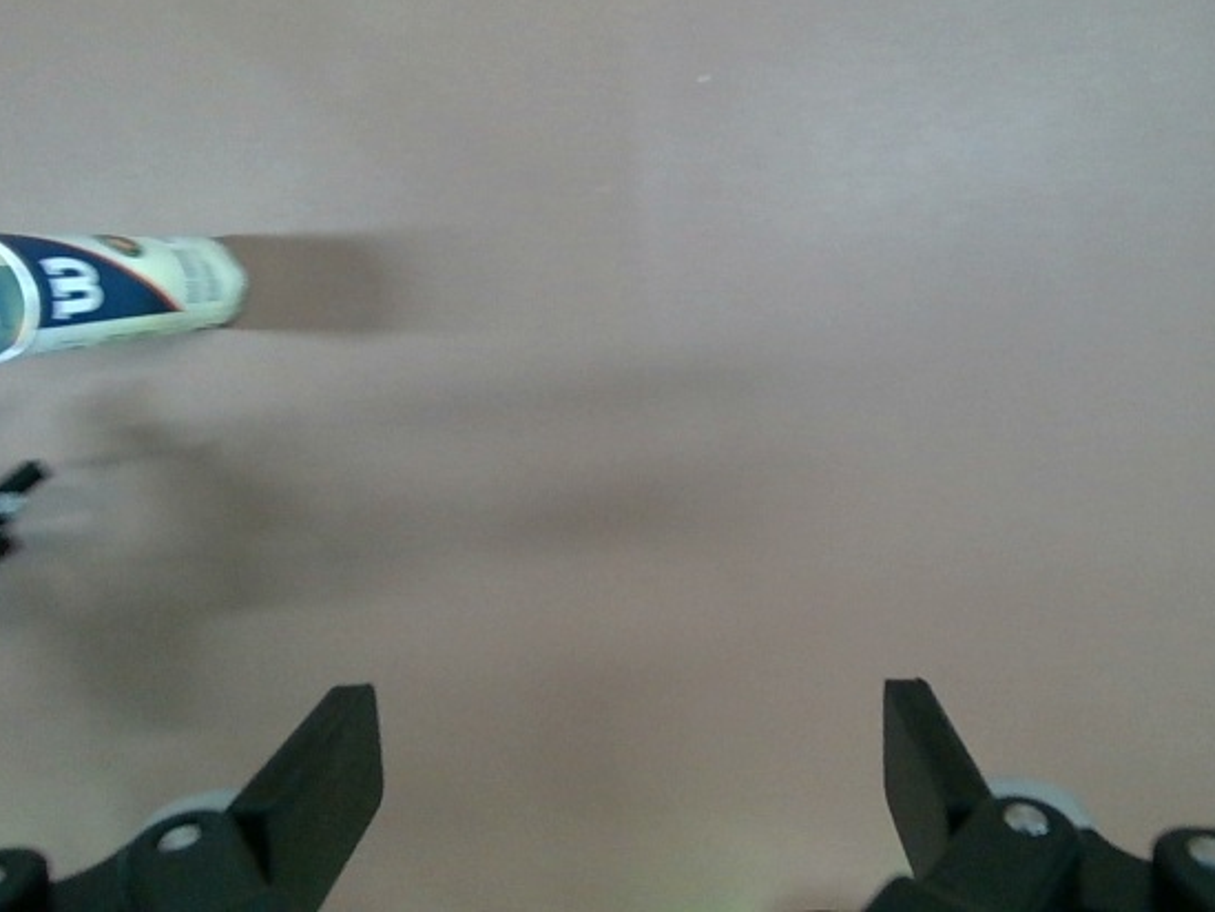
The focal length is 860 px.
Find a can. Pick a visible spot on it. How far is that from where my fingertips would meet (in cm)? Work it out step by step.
Where the fingertips would meet: at (632, 696), depth ≈ 16.4 cm
Can: at (52, 293), depth ≈ 49.2 cm
Forward = object depth − fingertip depth = 49.2 − 16.4 = 32.8 cm
Right of the fingertips ≈ -35.9 cm
Down from the fingertips ≈ -11.3 cm
Distance = √(forward² + right² + down²) = √(32.8² + (-35.9)² + (-11.3)²) = 49.9 cm
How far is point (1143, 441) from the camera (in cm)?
62.4
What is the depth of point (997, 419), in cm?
63.3
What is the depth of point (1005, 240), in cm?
61.1
